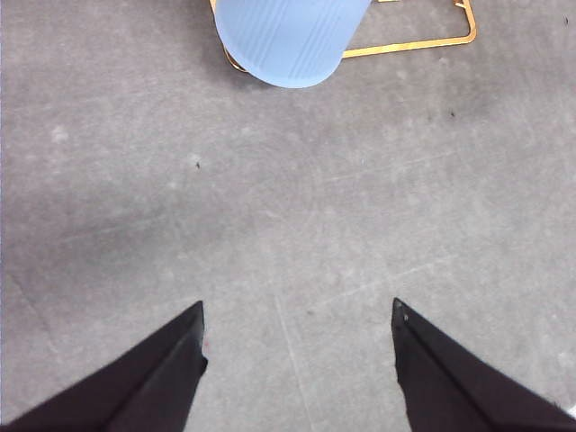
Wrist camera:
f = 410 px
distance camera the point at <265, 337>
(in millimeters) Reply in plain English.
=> Along the camera's viewing axis, the point at <265, 337> is 266 millimeters out.
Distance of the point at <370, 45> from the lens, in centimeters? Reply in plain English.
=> The distance from the camera to the point at <370, 45> is 33.5 centimeters.
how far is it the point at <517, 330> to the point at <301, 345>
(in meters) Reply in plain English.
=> The point at <517, 330> and the point at <301, 345> are 0.185 meters apart.
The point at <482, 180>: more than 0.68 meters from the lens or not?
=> no
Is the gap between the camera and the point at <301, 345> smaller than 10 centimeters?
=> no
